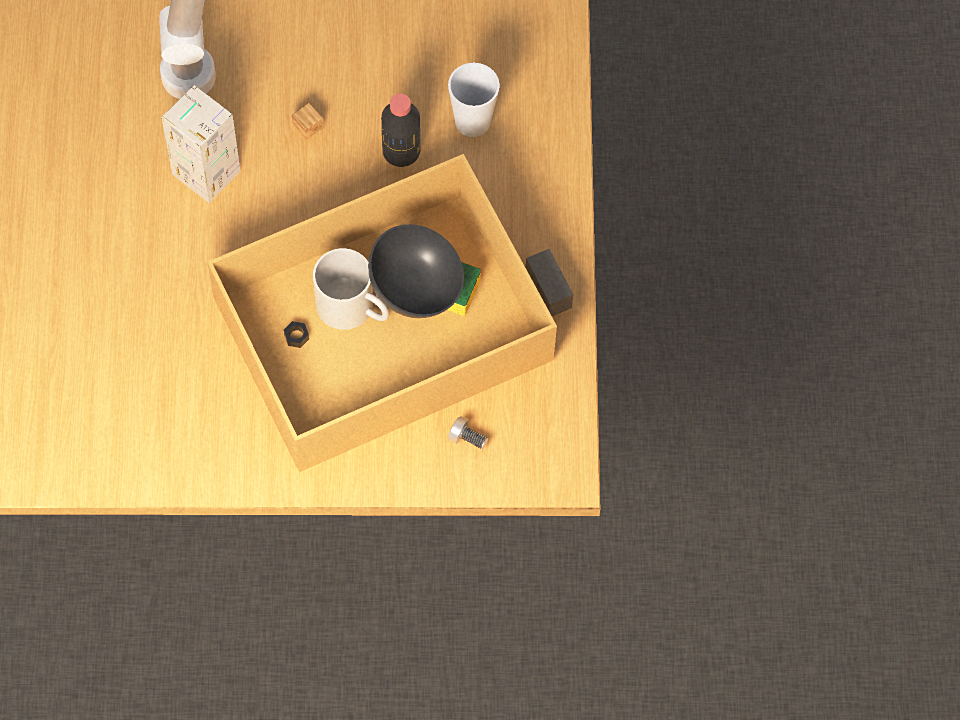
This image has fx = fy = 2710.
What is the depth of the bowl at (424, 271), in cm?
388.0
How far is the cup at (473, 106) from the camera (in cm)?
415.8
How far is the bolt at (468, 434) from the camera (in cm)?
392.2
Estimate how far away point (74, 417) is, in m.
3.845
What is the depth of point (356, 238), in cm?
395.6
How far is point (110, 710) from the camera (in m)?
4.619
